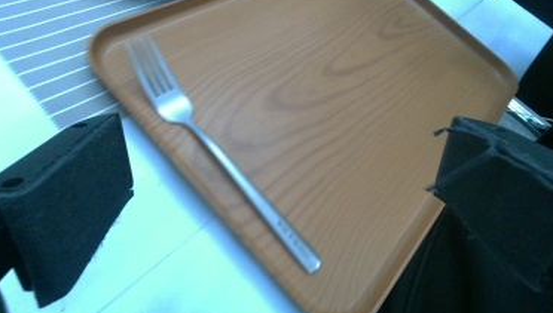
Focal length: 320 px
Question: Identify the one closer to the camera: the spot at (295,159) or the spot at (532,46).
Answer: the spot at (295,159)

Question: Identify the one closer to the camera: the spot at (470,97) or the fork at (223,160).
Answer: the fork at (223,160)

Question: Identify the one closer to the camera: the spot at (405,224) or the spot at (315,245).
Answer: the spot at (315,245)

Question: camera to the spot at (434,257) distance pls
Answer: roughly 247 mm

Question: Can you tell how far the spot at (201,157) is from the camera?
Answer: roughly 215 mm

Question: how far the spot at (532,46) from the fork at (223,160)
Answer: roughly 483 mm

